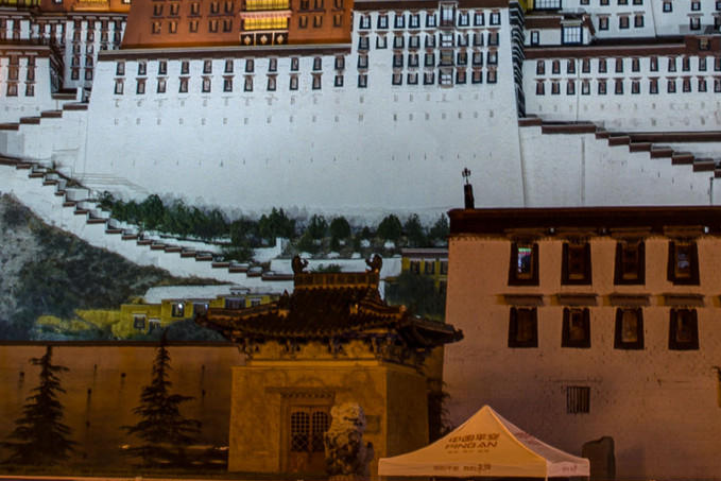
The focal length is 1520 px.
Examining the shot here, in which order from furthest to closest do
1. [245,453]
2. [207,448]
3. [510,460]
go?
[207,448], [245,453], [510,460]

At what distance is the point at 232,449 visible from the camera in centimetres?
3493

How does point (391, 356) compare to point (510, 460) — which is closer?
point (510, 460)

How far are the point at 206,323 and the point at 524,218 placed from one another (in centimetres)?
979

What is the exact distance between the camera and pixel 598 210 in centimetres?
4095

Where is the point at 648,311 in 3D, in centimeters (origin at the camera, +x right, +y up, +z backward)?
(755, -186, -4002)

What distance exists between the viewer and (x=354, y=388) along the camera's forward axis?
34.2m

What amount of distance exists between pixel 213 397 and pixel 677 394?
13450 millimetres

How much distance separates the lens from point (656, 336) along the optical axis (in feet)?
131

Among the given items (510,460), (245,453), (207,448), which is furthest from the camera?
(207,448)

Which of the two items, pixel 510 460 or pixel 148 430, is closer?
pixel 510 460

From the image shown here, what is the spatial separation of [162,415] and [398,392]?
11.1m

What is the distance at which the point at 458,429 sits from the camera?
28.3m

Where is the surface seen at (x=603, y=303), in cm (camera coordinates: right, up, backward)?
(640, -164, -4013)

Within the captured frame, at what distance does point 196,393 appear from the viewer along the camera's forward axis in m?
45.0

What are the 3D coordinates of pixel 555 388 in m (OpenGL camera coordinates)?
(5.11, -3.84, -40.04)

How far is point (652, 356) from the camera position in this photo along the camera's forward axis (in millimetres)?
39786

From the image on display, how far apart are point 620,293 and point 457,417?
5.37 metres

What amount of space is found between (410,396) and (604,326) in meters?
6.65

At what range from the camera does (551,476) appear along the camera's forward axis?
93.5ft

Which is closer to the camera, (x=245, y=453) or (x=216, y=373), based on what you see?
(x=245, y=453)

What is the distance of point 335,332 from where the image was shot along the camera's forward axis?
3408 centimetres

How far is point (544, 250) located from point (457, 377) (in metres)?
4.08
